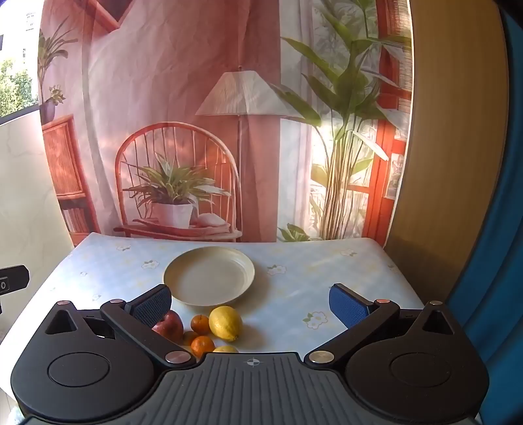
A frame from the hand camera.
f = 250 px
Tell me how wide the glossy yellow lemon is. 5.9cm
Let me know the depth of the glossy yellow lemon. 36.4cm
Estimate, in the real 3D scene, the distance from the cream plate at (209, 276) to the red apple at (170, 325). 18.8cm
